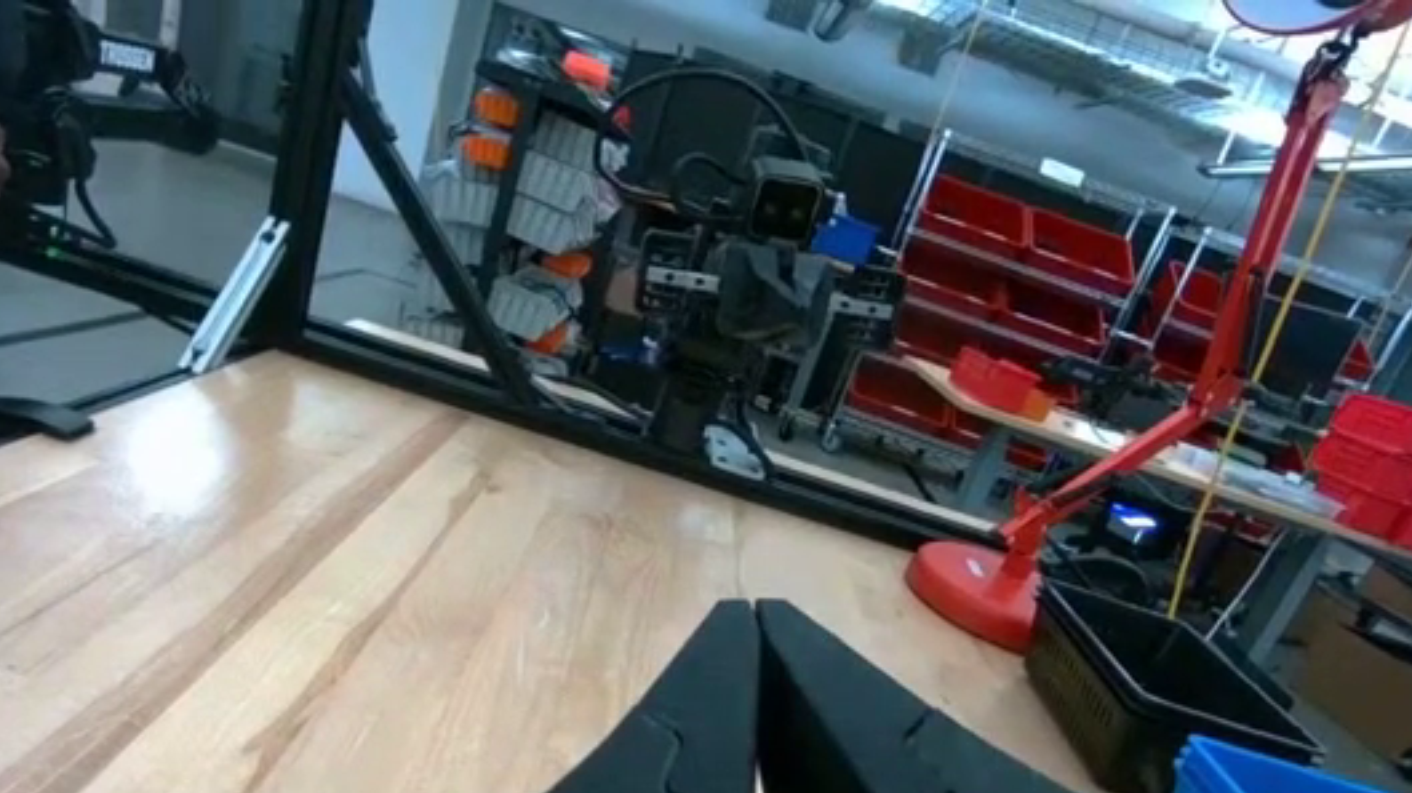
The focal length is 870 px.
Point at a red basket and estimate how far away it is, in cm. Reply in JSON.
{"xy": [1074, 252], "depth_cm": 362.4}
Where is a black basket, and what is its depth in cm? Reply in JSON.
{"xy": [1122, 722], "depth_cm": 46.7}
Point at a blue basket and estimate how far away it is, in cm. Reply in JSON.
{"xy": [1234, 786], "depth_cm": 37.0}
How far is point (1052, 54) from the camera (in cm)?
415.7
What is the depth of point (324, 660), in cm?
37.4
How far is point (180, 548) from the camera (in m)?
0.417
